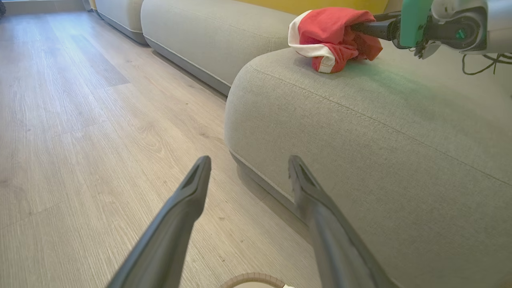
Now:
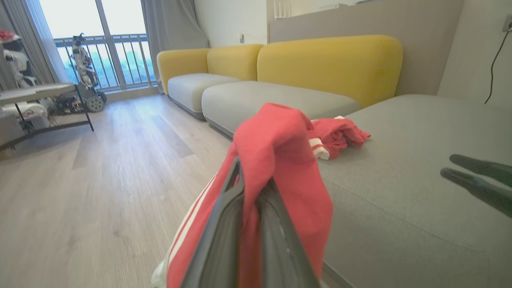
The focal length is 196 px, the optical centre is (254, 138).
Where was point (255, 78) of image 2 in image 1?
out of view
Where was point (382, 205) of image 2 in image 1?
[416, 135]
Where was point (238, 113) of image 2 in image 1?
[191, 29]
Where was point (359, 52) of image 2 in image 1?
out of view
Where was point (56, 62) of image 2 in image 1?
out of view
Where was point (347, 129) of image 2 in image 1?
[369, 23]
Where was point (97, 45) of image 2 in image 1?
out of view
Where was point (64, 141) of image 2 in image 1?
out of view
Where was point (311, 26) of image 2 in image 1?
out of view
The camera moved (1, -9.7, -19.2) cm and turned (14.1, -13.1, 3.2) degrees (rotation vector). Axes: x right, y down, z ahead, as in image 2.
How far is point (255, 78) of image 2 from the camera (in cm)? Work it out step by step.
Same point in image 1: out of view, so can't triangulate
Depth by eye ≈ 203.8 cm
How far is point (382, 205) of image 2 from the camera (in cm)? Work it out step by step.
Same point in image 1: (416, 135)
Lens distortion: too large to triangulate
Depth by eye ≈ 38.2 cm
